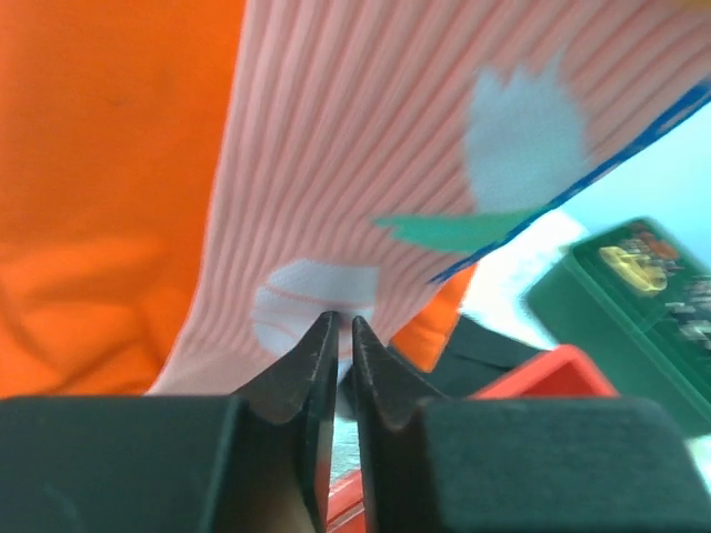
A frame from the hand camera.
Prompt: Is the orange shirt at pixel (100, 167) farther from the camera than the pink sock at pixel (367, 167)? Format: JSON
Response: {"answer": true}

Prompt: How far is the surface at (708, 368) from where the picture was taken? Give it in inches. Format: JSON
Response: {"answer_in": 19.3}

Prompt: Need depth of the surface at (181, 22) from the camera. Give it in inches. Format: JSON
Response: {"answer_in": 6.2}

